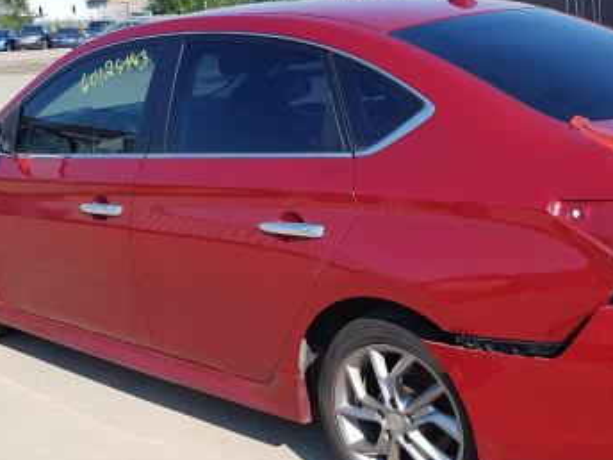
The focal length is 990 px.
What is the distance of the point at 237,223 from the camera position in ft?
11.6

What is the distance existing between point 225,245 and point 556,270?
135 centimetres

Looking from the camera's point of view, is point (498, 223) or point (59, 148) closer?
point (498, 223)

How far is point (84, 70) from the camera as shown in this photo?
14.6 ft

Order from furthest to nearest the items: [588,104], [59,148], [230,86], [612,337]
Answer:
1. [59,148]
2. [230,86]
3. [588,104]
4. [612,337]

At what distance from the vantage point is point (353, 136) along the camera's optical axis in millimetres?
3263

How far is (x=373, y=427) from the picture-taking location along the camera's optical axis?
340cm

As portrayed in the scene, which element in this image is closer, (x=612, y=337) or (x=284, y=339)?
(x=612, y=337)

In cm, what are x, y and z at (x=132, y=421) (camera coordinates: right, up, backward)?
(-75, -83, -430)

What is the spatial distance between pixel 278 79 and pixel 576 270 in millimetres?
1456

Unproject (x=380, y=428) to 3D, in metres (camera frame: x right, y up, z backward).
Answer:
(0.25, -0.68, -3.36)

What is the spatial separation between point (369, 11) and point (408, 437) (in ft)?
5.18

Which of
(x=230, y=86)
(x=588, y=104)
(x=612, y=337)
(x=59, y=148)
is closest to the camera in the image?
(x=612, y=337)

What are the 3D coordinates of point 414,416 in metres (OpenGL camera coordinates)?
(0.35, -0.61, -3.19)

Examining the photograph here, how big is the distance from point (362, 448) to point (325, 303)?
55cm

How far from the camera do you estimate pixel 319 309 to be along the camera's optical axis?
3.30 metres

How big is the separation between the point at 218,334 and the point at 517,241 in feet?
4.64

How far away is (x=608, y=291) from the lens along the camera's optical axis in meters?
2.57

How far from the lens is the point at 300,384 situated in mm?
3502

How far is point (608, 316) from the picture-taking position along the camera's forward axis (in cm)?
258

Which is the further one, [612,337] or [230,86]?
[230,86]

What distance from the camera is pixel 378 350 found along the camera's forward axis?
10.6 feet

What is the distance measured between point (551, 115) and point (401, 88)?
1.68 feet
